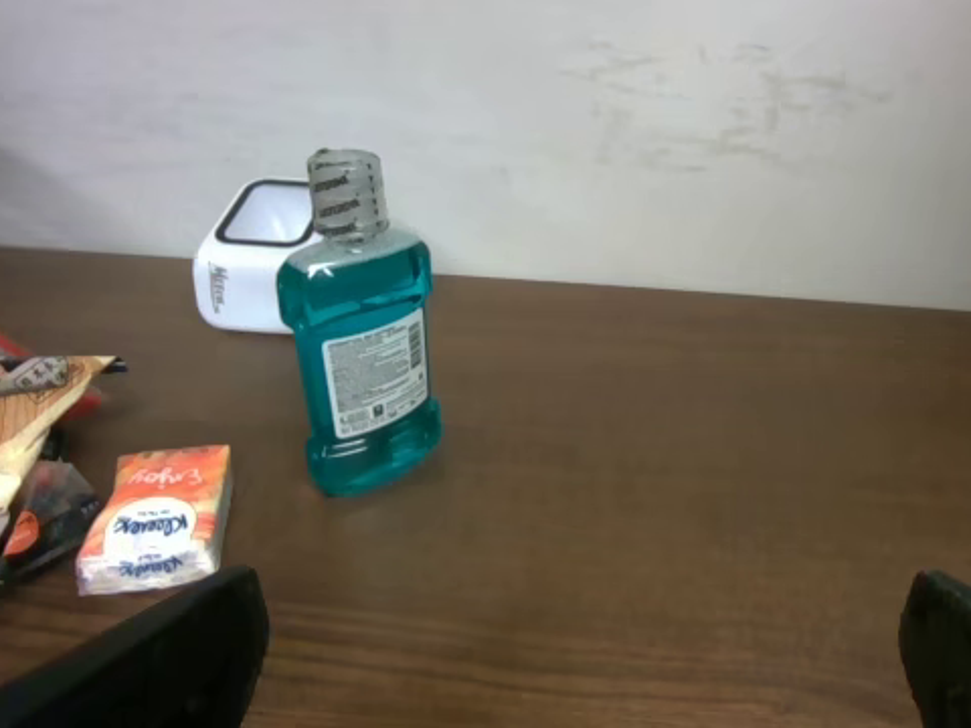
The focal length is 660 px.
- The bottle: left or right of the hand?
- Left
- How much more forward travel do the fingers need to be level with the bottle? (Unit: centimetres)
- 22.0 cm
